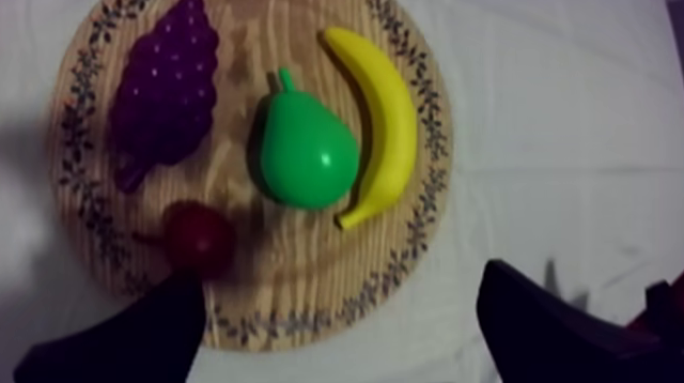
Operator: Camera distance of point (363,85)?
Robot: Roughly 31.7 cm from the viewpoint.
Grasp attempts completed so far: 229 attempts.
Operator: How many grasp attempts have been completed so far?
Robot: A total of 229 grasp attempts have been completed so far.
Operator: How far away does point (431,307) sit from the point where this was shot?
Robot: 37.4 cm or so.
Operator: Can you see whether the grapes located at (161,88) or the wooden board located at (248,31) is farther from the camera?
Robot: The wooden board is deeper.
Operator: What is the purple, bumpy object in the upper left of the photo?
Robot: A bunch of grapes
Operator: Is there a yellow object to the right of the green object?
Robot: Yes, a yellow object lies to the right of the green one.
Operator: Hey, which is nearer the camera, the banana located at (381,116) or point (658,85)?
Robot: The banana located at (381,116) sits closer.
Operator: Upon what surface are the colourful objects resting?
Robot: They are resting on a round wooden board with a leafy decorative border, which lies on a white cloth.
